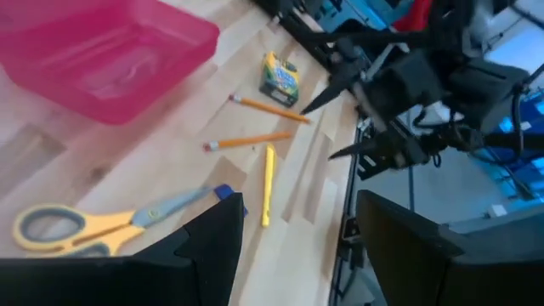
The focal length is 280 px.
I'm about to grab the green-and-yellow crayon box. How wide is it? Answer in metres. Digits only.
0.079

How far away from the viewer does the green-and-yellow crayon box sit? Answer in metres. Digits only.
0.503

Give me the depth of the orange pencil at 244,101. Answer in metres. Digits only.
0.463

